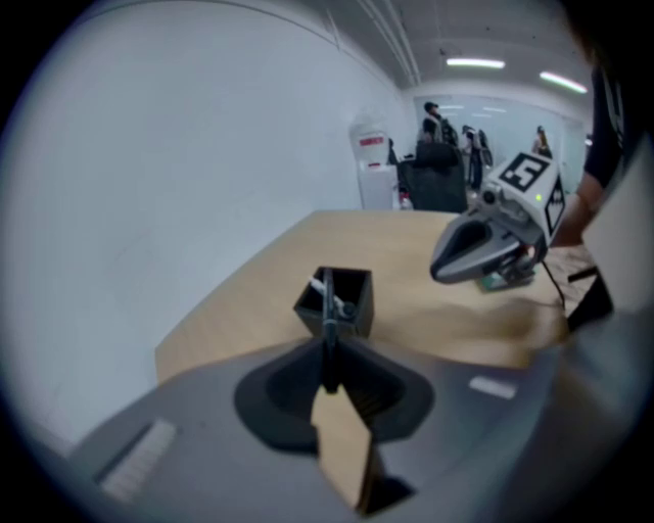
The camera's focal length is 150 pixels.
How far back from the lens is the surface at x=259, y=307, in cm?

Maybe 37.6 cm.

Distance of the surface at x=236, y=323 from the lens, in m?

Somewhere near 0.349 m.

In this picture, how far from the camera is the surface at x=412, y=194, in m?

Roughly 1.041 m from the viewpoint.

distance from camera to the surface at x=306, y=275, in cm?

The camera is 43.5 cm from the surface at x=306, y=275.

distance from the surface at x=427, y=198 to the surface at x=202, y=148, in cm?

approx 134.8 cm

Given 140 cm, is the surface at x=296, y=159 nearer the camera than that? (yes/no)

yes

